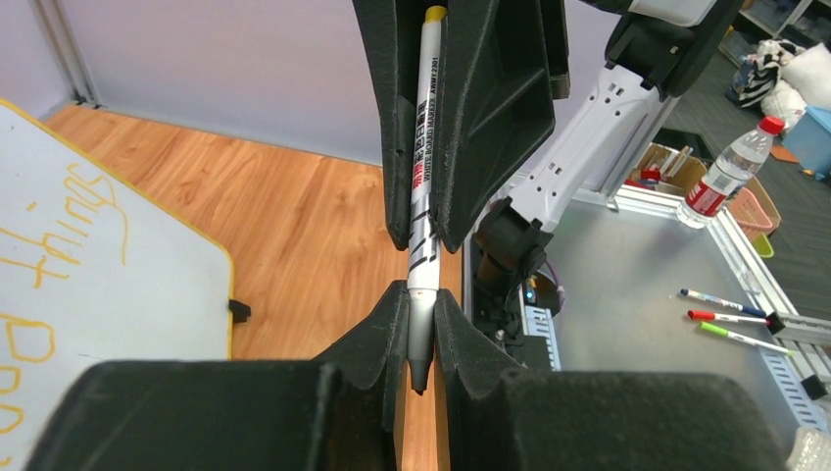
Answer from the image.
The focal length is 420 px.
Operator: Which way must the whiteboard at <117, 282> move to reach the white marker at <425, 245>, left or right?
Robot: right
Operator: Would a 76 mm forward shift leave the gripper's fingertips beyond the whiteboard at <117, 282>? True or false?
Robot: false
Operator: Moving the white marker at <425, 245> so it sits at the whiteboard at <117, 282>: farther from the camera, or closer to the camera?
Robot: farther
